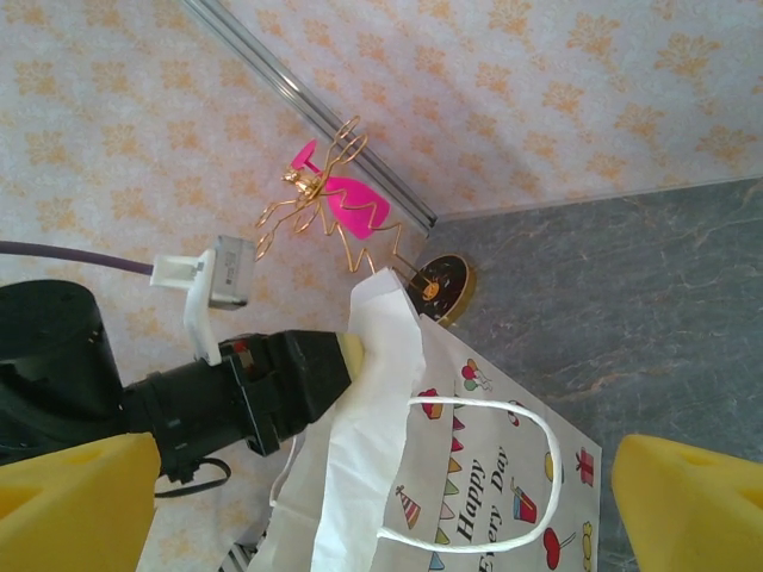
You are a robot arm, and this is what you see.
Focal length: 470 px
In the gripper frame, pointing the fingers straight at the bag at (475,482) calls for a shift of 6 centimeters right and 19 centimeters down.
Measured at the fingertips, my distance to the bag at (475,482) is 26 centimeters.
